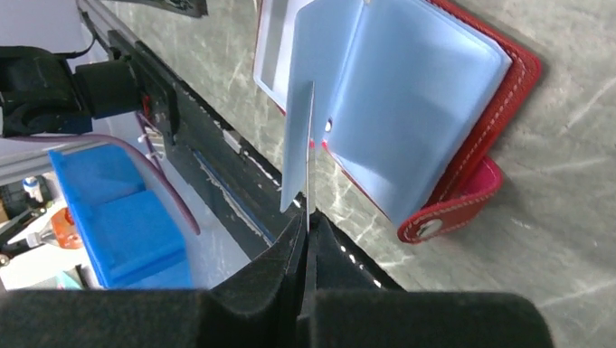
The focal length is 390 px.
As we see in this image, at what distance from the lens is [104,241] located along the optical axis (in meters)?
0.556

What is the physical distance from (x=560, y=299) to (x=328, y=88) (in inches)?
5.11

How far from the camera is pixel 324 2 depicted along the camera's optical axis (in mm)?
148

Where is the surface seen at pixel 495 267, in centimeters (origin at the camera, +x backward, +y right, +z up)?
(-16.2, 7.9, -3.9)

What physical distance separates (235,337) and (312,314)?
0.053 ft

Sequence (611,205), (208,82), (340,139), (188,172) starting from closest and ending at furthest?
(611,205) < (340,139) < (208,82) < (188,172)

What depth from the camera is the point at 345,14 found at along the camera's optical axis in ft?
0.533

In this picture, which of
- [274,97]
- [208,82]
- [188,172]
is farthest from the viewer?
[188,172]

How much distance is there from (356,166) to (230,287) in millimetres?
132

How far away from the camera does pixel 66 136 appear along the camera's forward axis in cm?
42.8

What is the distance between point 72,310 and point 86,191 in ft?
2.200

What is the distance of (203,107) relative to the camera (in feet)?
1.213

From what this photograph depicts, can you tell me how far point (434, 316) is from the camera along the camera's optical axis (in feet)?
0.103

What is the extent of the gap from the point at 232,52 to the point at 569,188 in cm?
23.5

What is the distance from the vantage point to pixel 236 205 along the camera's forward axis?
36.5cm

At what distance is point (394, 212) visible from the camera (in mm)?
186

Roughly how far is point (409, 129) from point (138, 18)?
38.9 centimetres

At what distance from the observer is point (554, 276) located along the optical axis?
0.142 m

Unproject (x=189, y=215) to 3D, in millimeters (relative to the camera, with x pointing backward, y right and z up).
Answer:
(-482, -143, -50)

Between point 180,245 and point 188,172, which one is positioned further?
point 180,245

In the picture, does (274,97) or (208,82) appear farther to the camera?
(208,82)

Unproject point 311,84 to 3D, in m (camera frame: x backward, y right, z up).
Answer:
(-0.168, 0.002, 0.038)

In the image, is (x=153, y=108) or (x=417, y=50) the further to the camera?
(x=153, y=108)
